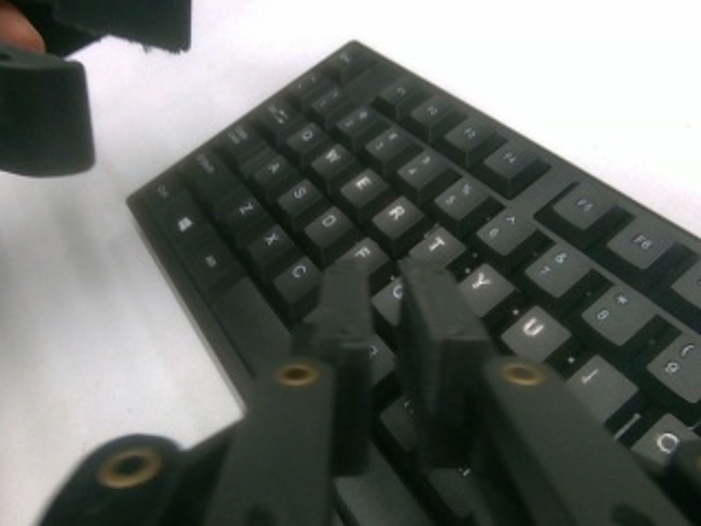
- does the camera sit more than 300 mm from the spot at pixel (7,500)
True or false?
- false
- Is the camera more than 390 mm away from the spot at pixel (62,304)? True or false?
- false
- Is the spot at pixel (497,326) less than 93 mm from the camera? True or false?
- false
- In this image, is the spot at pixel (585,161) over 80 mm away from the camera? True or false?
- true
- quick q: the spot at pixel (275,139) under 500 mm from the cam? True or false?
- true
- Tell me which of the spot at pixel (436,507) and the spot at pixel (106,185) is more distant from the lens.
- the spot at pixel (106,185)
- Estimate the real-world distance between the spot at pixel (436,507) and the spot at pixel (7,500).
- around 142 mm
